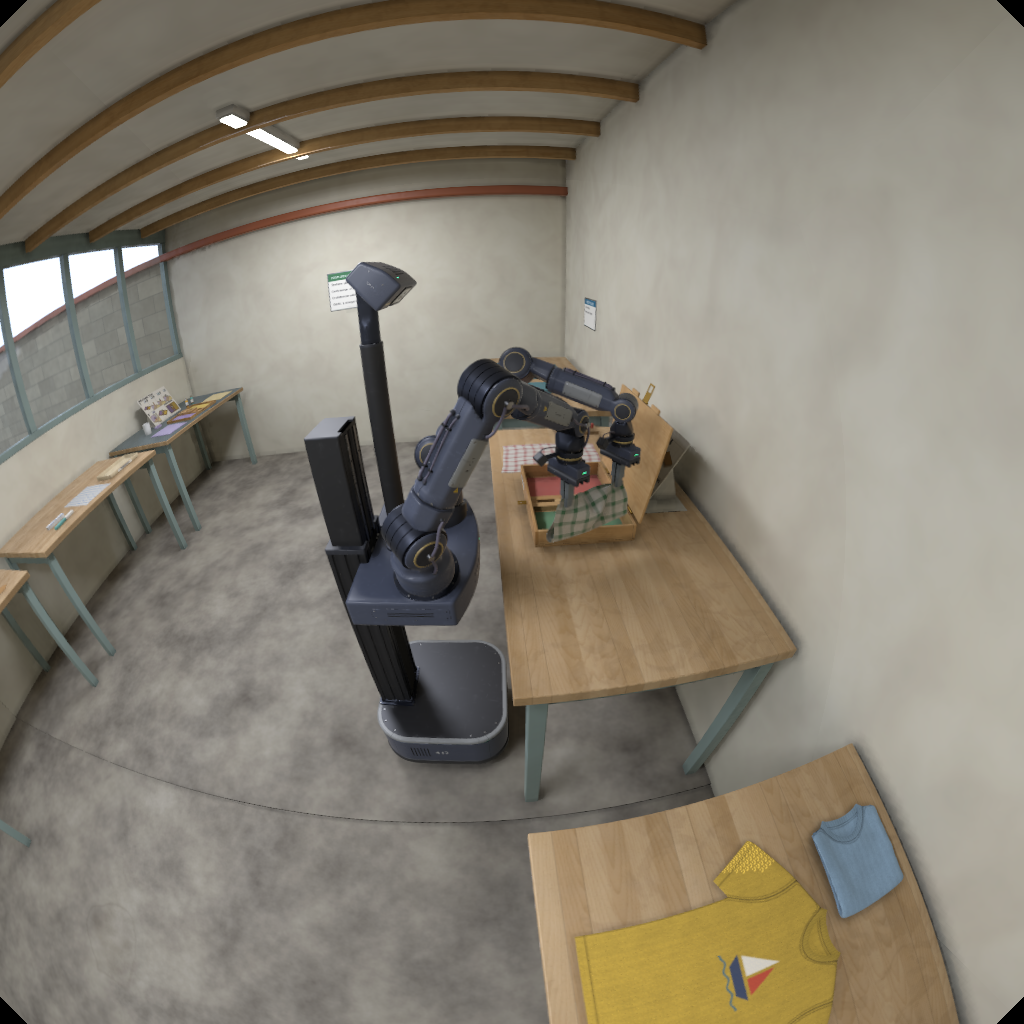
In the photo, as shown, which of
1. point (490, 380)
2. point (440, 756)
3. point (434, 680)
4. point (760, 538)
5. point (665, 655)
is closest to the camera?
point (490, 380)

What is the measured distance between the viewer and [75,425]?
191.6 cm

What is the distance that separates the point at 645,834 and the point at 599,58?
2523 mm

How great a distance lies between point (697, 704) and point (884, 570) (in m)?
1.078

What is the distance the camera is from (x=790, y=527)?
3.151ft

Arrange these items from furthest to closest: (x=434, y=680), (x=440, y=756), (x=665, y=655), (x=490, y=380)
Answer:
(x=434, y=680) → (x=440, y=756) → (x=665, y=655) → (x=490, y=380)

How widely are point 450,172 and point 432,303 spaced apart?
1.213 meters

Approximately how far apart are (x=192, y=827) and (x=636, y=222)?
3368 mm

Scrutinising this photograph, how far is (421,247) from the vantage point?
309.5 centimetres

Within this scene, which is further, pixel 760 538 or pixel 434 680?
pixel 434 680

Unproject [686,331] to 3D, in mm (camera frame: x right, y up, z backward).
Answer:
(668, 691, -1434)

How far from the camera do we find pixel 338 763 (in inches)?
55.36

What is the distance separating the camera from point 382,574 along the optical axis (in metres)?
1.010

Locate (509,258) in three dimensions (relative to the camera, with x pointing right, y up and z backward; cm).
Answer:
(-2.2, 218.3, -321.7)

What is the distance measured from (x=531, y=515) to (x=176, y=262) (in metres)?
4.388

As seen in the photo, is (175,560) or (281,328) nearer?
(175,560)

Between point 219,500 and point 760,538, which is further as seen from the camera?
point 219,500

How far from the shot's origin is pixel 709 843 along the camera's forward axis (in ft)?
1.757

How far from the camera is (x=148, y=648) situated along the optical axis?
177.0cm

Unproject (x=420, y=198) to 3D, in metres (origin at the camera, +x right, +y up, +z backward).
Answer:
(-0.762, 2.611, -2.815)

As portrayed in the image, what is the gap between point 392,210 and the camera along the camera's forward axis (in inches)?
113.43

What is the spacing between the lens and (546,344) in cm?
366.8

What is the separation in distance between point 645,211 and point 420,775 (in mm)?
2604
